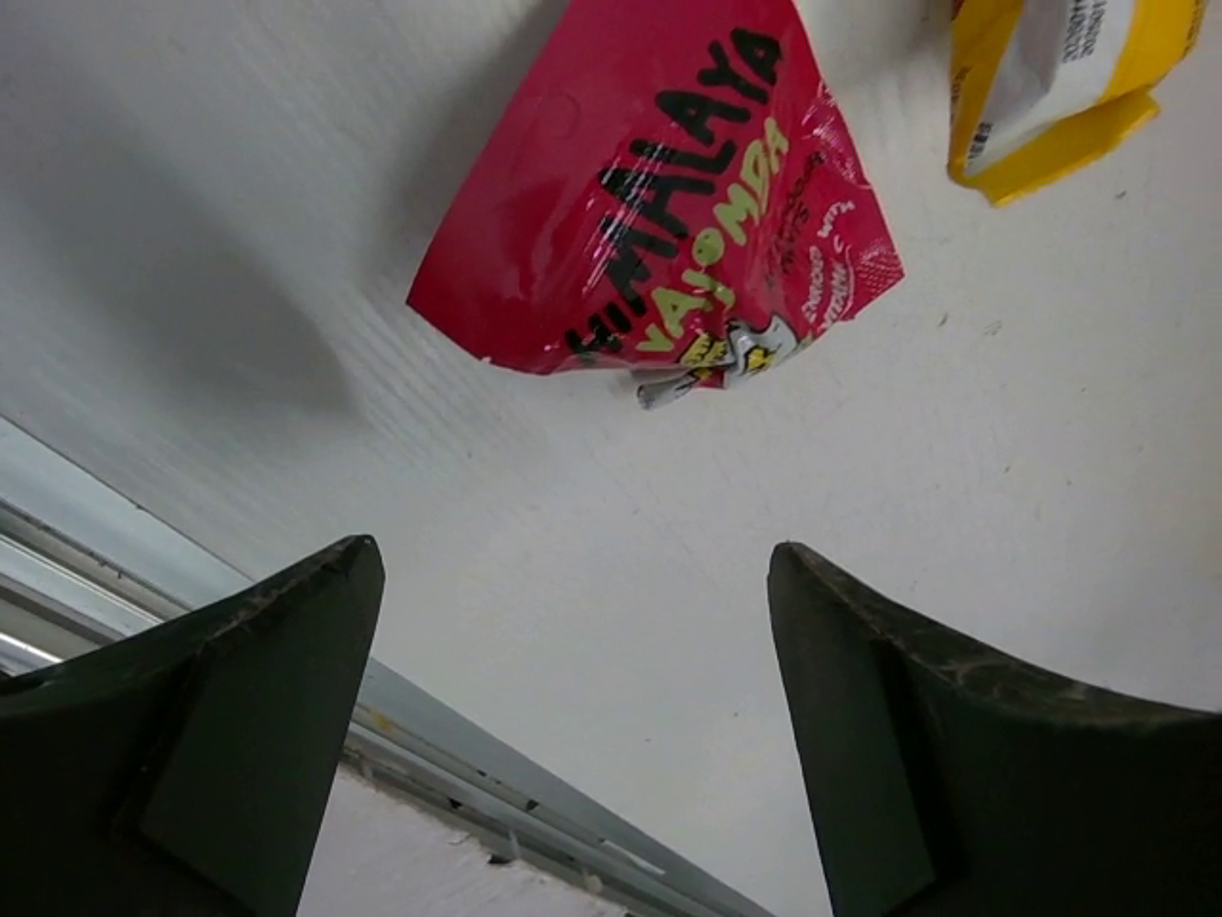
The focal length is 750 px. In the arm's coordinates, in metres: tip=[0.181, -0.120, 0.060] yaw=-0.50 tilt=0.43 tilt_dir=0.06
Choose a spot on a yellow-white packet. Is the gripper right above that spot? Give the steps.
Yellow-white packet: at (1054, 77)
Spot straight below the gripper: (508, 426)
Offset right in the picture ≈ 0.093 m
Offset up in the picture ≈ 0.078 m
Picture right, in the arm's axes = (cos(yaw), sin(yaw)) = (cos(-0.50), sin(-0.50)) = (0.878, -0.479)
Picture up, in the arm's axes = (-sin(yaw), cos(yaw)) = (0.479, 0.878)
Move = offset right × picture right + offset up × picture up = 0.093 × (0.878, -0.479) + 0.078 × (0.479, 0.878) = (0.119, 0.024) m
New position = tip + move = (0.181, -0.120) + (0.119, 0.024) = (0.300, -0.096) m
Distance to move = √(0.119² + 0.024²) = 0.121 m
Lined up (within 0.02 m)? 0.121 ≥ 0.02, so no
